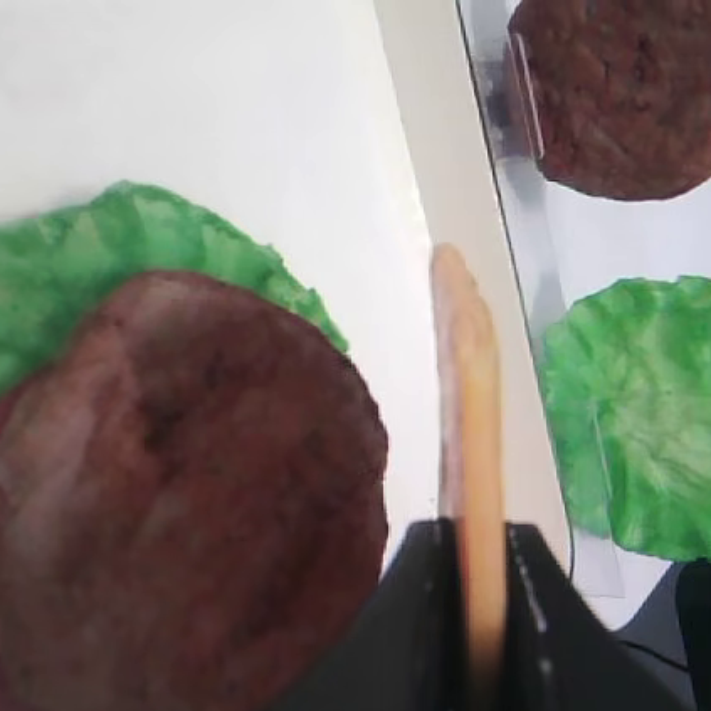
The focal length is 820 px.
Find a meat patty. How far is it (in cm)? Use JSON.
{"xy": [175, 521], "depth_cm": 14.2}
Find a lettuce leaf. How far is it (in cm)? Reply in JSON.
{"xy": [695, 419], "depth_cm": 31.1}
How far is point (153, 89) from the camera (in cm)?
19.3
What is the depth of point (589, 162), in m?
0.29
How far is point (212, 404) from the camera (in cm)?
15.1
